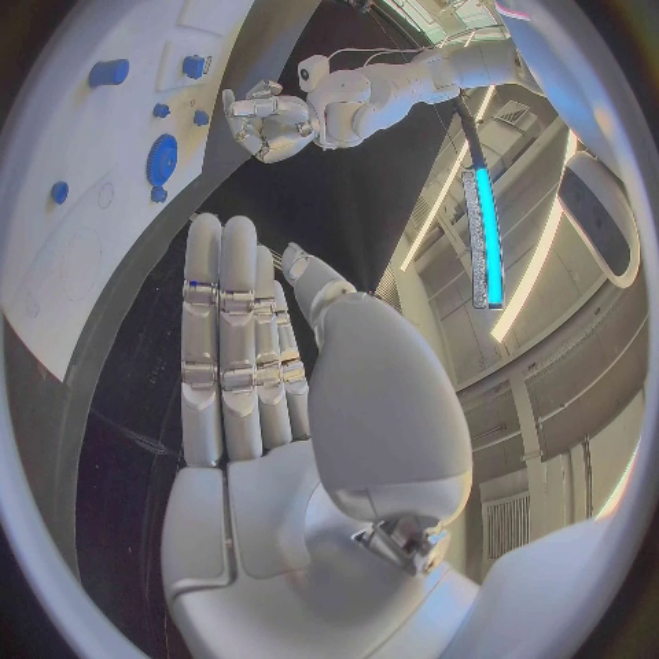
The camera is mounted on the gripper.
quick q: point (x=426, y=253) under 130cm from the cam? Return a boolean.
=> false
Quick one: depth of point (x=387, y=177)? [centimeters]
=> about 105.0cm
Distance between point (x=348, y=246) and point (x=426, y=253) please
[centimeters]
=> about 236.6cm
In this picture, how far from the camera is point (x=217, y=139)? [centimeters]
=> about 29.8cm
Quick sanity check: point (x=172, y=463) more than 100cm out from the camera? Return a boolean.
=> false
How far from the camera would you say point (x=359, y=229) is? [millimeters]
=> about 1199mm
